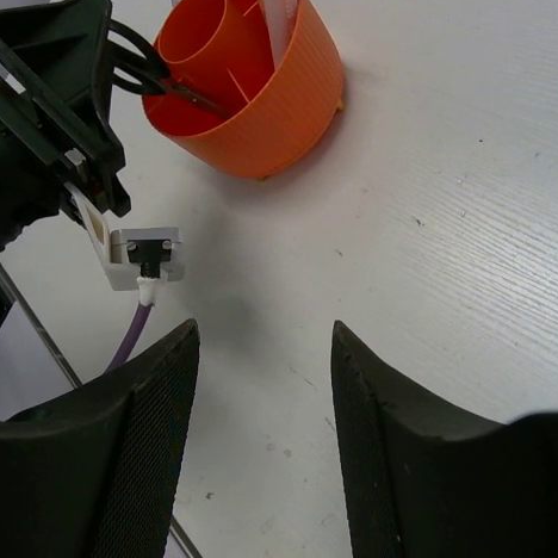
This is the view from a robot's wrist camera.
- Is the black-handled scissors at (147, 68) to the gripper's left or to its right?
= left
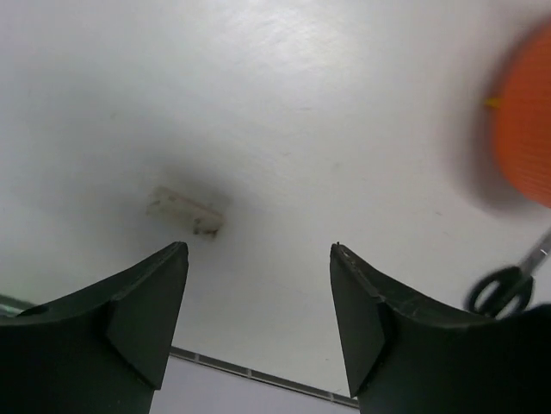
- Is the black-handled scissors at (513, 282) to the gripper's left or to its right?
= right
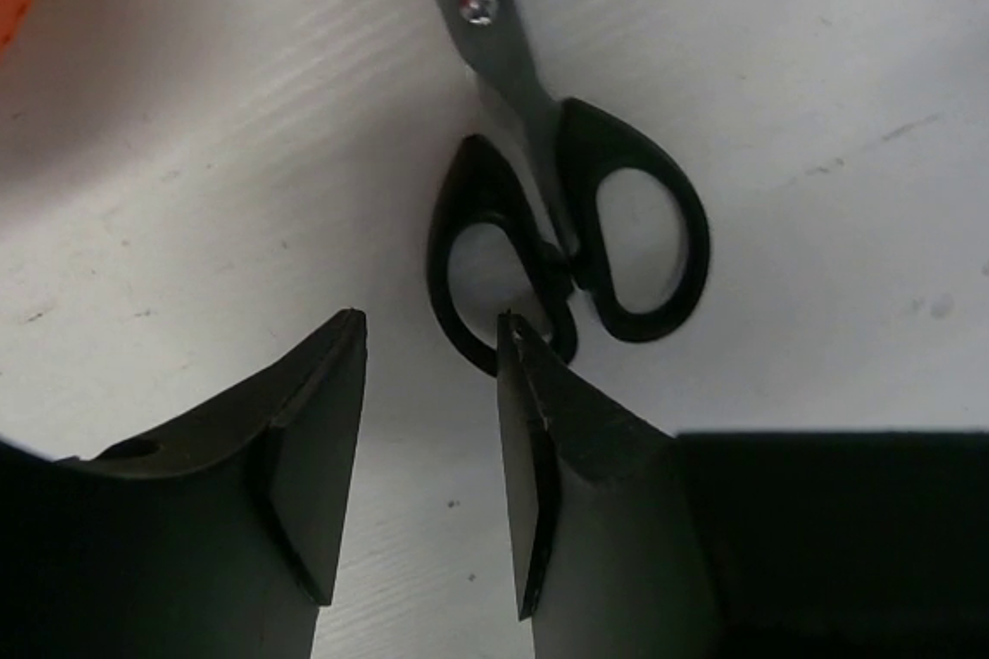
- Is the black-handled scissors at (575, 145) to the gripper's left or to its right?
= right
